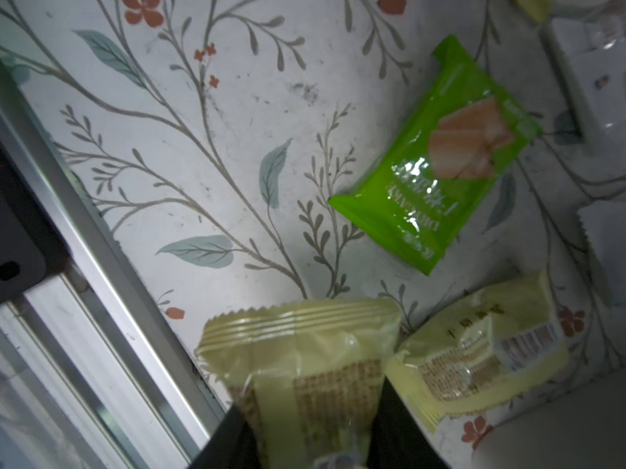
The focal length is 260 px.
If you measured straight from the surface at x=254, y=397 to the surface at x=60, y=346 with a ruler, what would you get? The real-world distance between the surface at x=254, y=397 and the surface at x=60, y=346 is approximately 13.1 centimetres.
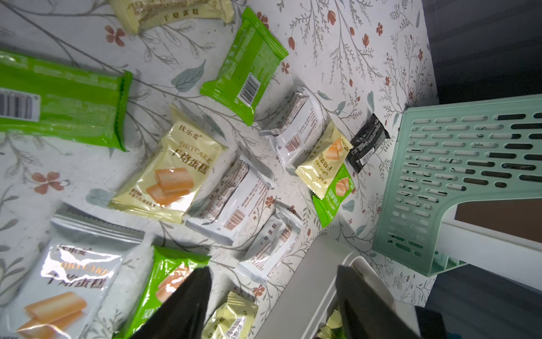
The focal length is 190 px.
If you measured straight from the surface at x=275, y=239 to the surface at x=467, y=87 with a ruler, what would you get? The real-world distance between the surface at x=275, y=239 and the surface at x=467, y=87 is approximately 54.3 centimetres.
